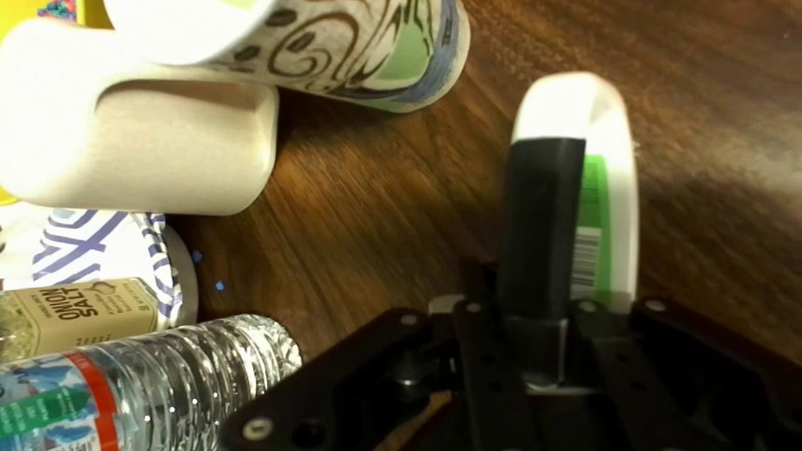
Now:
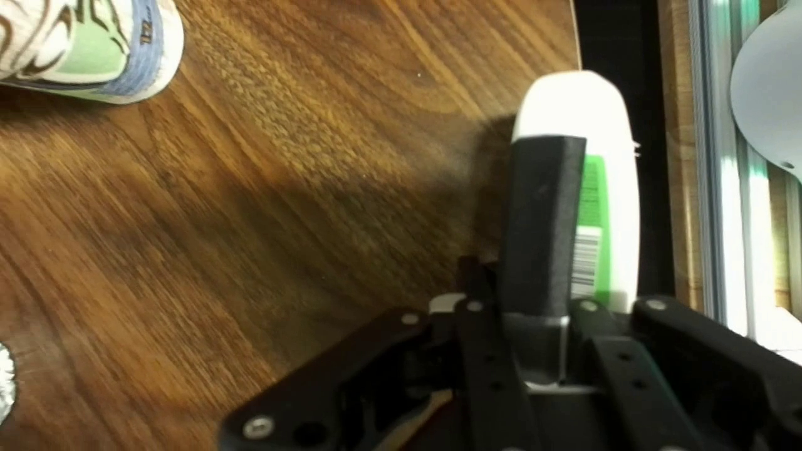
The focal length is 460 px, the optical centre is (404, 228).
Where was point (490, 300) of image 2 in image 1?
on the gripper
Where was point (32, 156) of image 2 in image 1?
[326, 168]
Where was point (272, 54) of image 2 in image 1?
[570, 39]
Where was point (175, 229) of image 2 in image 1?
[454, 239]
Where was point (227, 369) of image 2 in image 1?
hidden
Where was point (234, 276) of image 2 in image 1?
hidden
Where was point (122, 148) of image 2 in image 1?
[404, 157]
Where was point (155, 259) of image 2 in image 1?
[432, 269]
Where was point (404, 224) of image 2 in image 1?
[760, 240]
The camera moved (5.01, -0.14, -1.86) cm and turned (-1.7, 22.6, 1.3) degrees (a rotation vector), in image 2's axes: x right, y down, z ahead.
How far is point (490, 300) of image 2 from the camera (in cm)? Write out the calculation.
Match in image 1: it moves with the camera, so can't triangulate
Depth ~ 12.6 cm
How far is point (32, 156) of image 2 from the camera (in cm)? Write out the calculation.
Match in image 1: (326, 168)
Lens distortion: small
Without the rotation = (326, 168) rotated by (1.7, -22.6, -1.3) degrees = (111, 147)
Disparity in x = 111 - 32 = 79 px
Pixels from centre = 111 - 404 = -293 px
Depth = (focal length * move right - pixels from centre * move ahead) / disparity = (460 * 5.01 - (-293) * (-1.86)) / 79 = (2304.6 - 544.98) / 79 = 1759.62 / 79 = 22.3 cm
